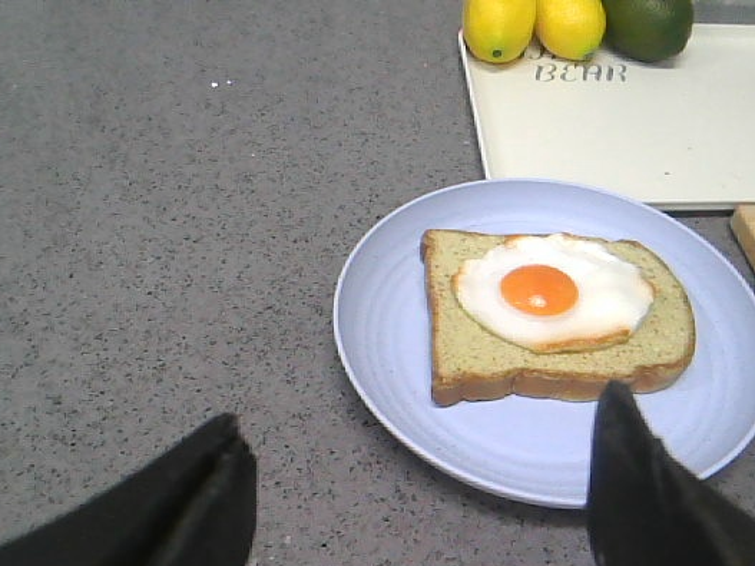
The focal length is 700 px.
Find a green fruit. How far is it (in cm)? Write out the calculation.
Location: (646, 29)
Edge pixels: (606, 30), (691, 30)
Apparent size = 691 - 606 = 85 px
Real size ≈ 6.8 cm
Depth = focal length * real size / apparent size = 700 * 6.8 / 85 = 56.0 cm
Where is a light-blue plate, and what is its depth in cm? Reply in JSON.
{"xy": [516, 447], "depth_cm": 33.7}
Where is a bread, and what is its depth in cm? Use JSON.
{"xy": [479, 366], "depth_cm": 34.4}
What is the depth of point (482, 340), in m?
0.35
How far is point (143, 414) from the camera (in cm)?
34.3
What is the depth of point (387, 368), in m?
0.36
